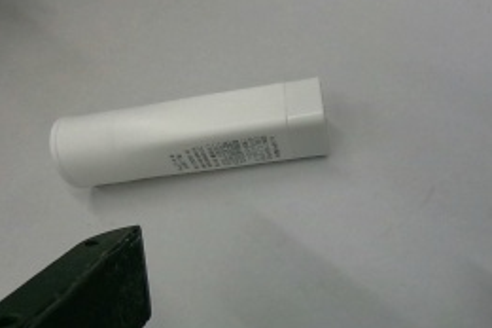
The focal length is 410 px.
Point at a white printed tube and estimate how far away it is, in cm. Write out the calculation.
Pixel: (254, 126)
Edges: (52, 155), (321, 116)
Span in the image = √((321 - 52)² + (155 - 116)²) = 272 px
Real span ≈ 8.8 cm
Depth = focal length × real span / span in the image = 410 × 8.8 / 272 = 13.3 cm
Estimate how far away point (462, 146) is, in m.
0.14
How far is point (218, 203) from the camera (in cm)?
13.9
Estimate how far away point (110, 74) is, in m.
0.18
